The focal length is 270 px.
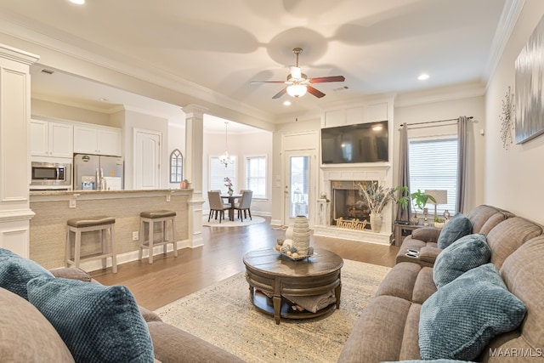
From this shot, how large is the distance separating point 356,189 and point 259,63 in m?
3.43

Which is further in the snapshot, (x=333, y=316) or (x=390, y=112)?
(x=390, y=112)

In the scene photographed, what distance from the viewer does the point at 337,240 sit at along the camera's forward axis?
5625mm

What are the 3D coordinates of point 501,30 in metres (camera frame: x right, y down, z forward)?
(2.55, -1.68, 2.99)

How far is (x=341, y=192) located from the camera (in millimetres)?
6246

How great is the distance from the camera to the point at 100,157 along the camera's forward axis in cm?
593

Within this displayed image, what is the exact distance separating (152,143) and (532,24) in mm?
6980

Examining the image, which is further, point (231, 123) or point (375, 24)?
point (231, 123)

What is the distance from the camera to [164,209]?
4.55 meters

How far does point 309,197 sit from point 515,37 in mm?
4778

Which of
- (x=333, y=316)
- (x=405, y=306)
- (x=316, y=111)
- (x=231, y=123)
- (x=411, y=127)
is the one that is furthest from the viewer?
(x=231, y=123)

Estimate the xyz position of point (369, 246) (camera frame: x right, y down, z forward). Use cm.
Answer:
(185, 123, 511)

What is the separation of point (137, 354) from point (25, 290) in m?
0.50

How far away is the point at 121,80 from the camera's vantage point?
383 centimetres

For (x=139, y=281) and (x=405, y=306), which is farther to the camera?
(x=139, y=281)

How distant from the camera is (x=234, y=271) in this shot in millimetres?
3629

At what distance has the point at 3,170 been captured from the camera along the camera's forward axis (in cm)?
271

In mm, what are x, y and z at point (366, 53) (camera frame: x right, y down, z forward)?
(1304, -1754, 3703)

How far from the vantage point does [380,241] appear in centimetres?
532

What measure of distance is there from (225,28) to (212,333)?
313 cm

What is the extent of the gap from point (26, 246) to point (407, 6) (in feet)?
15.3

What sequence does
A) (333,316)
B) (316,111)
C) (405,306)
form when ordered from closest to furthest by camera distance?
1. (405,306)
2. (333,316)
3. (316,111)

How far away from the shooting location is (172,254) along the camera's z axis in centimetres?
444
